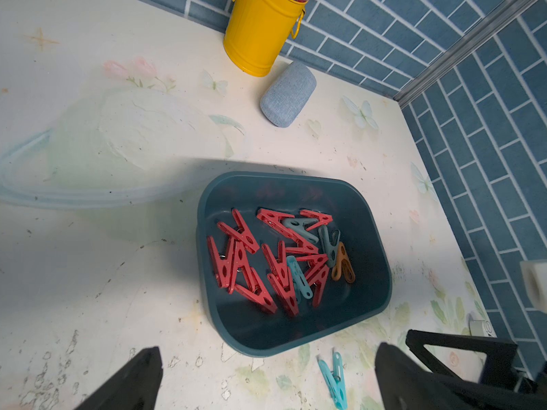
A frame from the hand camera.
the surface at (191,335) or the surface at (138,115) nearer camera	the surface at (191,335)
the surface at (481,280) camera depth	599 millimetres
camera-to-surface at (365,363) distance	312 millimetres
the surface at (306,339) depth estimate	209 millimetres
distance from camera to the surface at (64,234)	201 millimetres
